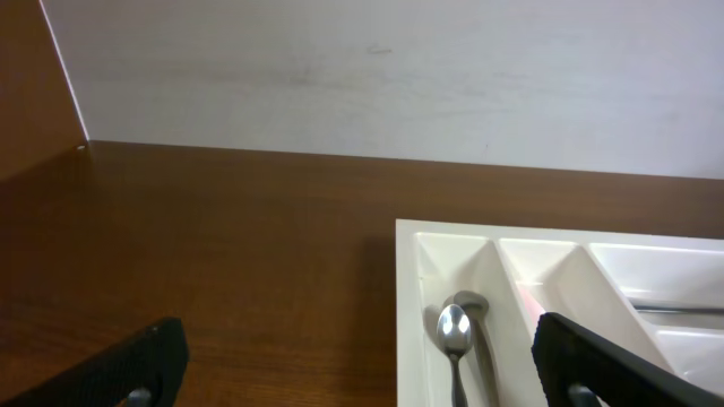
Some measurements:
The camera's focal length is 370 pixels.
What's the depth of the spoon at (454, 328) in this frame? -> About 29.0 cm.
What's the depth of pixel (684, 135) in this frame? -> About 56.1 cm.
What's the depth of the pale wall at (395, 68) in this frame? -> About 55.2 cm.
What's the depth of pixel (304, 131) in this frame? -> About 61.3 cm.
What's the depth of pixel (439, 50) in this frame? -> About 53.5 cm.
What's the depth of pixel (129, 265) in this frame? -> About 37.3 cm.
